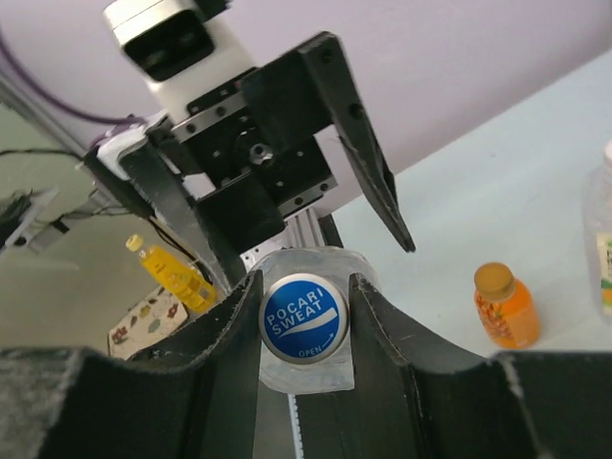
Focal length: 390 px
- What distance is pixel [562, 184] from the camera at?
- 594 millimetres
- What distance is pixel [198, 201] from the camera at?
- 251 millimetres
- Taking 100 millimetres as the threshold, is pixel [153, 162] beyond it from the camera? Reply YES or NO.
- YES
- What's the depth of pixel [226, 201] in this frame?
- 253 millimetres
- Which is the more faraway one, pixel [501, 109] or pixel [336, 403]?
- Pixel [501, 109]
